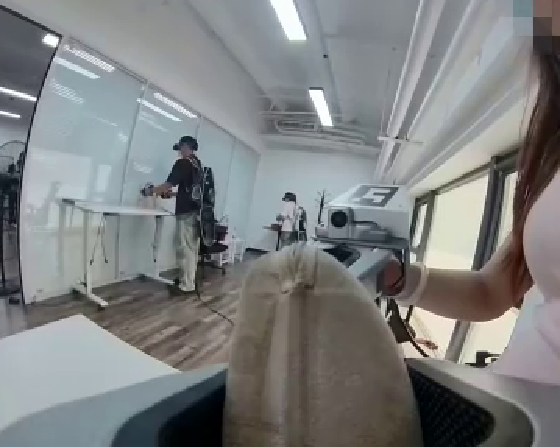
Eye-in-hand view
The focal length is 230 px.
Which lies at a shorter distance from the camera: the spot at (348,120) or the spot at (172,53)? Tell me briefly. The closer one is the spot at (172,53).
How far into the scene is the spot at (393,86), counting from the camera in meters? Tell me briefly. It's roughly 3.16 meters from the lens.
what is distance of the spot at (159,168) to the camera
[meters] Tell me briefly. I'd estimate 3.20 meters.
Report the point-to-point distance between the spot at (159,168) and the spot at (172,53). [meters] Tell me briefly. About 1.53 meters apart.
